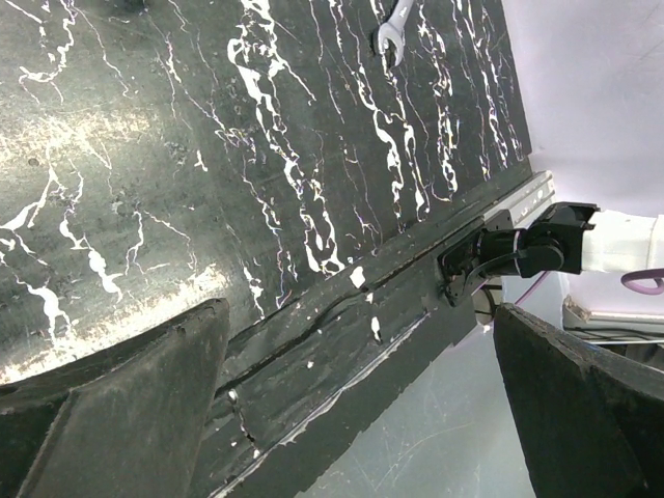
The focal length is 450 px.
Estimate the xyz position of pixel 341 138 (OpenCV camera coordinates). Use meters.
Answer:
(0.011, -0.108, 0.440)

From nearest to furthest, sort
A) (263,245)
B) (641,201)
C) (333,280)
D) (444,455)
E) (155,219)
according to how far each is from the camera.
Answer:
(155,219)
(263,245)
(333,280)
(444,455)
(641,201)

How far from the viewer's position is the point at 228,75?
359mm

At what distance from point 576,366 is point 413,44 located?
519 mm

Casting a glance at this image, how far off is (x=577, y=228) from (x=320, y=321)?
30.2cm

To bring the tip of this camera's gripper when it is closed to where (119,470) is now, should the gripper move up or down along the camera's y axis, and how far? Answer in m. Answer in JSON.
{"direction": "down", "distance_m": 0.022}

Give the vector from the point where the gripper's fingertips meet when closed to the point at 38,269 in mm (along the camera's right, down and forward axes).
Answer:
(-178, -7, 121)

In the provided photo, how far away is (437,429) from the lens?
0.525m

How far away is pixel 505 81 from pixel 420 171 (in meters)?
0.294

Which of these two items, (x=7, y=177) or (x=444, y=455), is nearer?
(x=7, y=177)

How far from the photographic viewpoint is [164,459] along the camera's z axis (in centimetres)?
10.5

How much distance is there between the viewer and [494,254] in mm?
566

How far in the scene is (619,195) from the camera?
27.68 inches

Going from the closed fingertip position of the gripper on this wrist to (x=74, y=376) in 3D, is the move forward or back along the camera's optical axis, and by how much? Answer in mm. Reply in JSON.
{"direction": "back", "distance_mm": 64}

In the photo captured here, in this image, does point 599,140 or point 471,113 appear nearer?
point 471,113

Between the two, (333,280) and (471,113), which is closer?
(333,280)

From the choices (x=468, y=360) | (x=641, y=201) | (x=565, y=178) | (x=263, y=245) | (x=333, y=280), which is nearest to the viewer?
(x=263, y=245)

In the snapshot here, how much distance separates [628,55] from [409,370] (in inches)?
22.23

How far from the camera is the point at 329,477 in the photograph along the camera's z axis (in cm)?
40.7

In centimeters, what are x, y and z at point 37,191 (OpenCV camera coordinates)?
(-17.0, -3.3, 27.2)

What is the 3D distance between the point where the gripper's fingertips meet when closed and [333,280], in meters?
0.280

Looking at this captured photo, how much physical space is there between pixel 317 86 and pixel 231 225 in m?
0.162

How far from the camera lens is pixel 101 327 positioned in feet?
0.951

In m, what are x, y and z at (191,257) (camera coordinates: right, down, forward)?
(-0.100, 0.006, 0.332)

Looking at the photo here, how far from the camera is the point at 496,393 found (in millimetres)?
628

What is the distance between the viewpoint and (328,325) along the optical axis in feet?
1.386

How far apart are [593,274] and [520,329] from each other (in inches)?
31.23
